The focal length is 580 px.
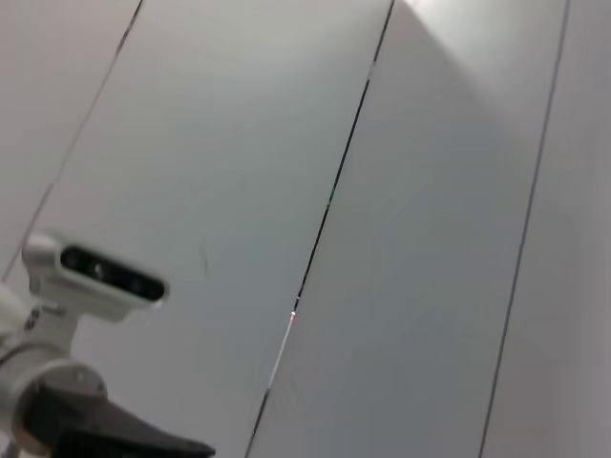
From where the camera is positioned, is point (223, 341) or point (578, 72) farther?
point (578, 72)

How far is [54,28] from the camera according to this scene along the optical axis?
80.3 centimetres

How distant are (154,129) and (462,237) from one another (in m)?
0.529

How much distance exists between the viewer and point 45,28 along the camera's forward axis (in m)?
0.796

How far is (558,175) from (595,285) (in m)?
0.198

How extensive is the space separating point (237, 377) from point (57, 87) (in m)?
0.497

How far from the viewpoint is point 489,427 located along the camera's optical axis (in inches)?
35.93

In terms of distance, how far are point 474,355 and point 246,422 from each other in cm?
37.7

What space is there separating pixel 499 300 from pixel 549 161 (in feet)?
0.870

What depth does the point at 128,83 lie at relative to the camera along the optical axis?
854mm

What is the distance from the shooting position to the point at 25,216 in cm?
76.3

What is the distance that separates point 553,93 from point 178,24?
0.662 m

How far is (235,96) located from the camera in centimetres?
94.4

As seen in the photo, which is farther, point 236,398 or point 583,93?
point 583,93

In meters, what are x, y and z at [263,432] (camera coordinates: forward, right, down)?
(0.903, -0.076, 0.315)

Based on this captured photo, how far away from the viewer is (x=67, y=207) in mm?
790

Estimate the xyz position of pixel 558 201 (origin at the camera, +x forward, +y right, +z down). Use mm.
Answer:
(1003, 423, -49)

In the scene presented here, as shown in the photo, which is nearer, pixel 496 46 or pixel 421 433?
pixel 421 433

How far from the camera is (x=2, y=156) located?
75.4cm

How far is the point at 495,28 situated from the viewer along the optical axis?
107.4cm

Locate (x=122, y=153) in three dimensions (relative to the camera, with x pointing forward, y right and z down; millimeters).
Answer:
(839, -273, -112)
